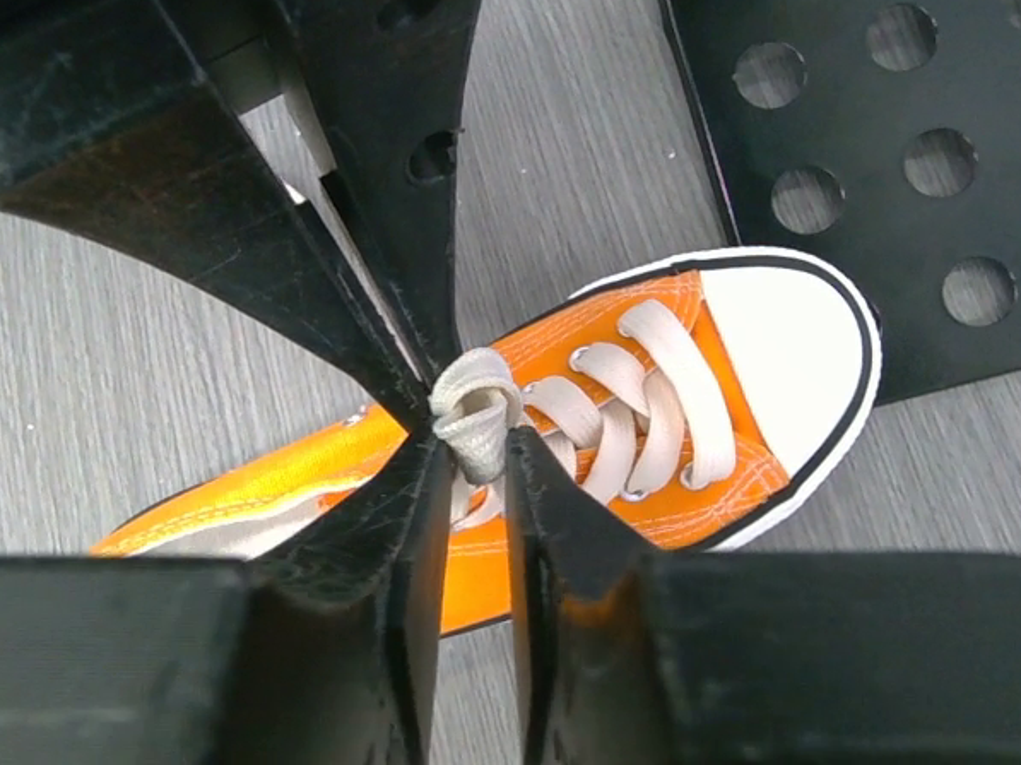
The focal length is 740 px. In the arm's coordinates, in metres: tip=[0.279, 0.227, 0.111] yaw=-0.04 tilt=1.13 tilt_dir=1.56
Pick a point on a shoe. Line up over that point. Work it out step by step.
Shoe: at (729, 387)
Where the gripper would land: (474, 440)
Gap right in the picture ≈ 0.066 m
Gap up in the picture ≈ 0.021 m
Picture right, in the arm's axes = (cos(yaw), sin(yaw)) = (cos(-0.04), sin(-0.04)) = (0.999, -0.040)
Picture up, in the arm's axes = (-sin(yaw), cos(yaw)) = (0.040, 0.999)
Move = gap right × picture right + gap up × picture up = 0.066 × (0.999, -0.040) + 0.021 × (0.040, 0.999) = (0.067, 0.018) m
Goal = tip + move = (0.279, 0.227) + (0.067, 0.018) = (0.346, 0.245) m
Length of the move = √(0.067² + 0.018²) = 0.069 m
Already lined up (within 0.02 m)? 0.069 ≥ 0.02, so no
